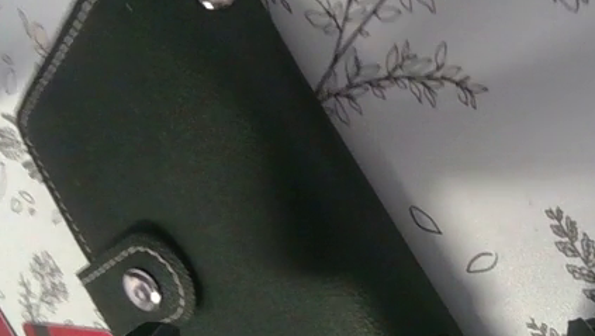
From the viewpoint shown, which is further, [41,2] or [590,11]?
[41,2]

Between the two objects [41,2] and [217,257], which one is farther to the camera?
[41,2]

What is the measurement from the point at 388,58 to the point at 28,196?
0.134m

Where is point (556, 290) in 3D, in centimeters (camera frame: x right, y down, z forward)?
(4.2, 2.0, 9.5)

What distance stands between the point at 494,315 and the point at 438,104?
3.9cm

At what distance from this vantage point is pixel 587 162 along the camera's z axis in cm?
8.5

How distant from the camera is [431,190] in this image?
0.339ft

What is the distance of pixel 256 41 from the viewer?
10.2 centimetres

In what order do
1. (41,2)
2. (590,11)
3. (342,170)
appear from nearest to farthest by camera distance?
(590,11), (342,170), (41,2)

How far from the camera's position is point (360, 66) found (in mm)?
104

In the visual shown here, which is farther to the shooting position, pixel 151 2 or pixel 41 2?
pixel 41 2

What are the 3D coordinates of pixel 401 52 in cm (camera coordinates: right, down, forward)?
(1.7, -1.9, 9.8)

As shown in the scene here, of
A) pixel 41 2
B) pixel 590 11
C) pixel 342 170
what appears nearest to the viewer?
pixel 590 11

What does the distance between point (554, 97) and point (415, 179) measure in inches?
1.14

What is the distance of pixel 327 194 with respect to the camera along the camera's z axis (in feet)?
0.333

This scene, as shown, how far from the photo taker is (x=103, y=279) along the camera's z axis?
5.52 inches

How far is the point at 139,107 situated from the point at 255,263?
0.037 meters

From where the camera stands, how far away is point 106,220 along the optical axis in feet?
0.459

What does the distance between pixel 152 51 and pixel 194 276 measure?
0.148ft

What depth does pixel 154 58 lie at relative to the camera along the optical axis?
0.110 metres

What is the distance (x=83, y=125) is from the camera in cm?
13.2

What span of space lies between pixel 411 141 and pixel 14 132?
13.0 cm

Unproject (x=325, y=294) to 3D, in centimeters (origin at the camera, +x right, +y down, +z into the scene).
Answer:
(0.5, 2.2, 10.5)
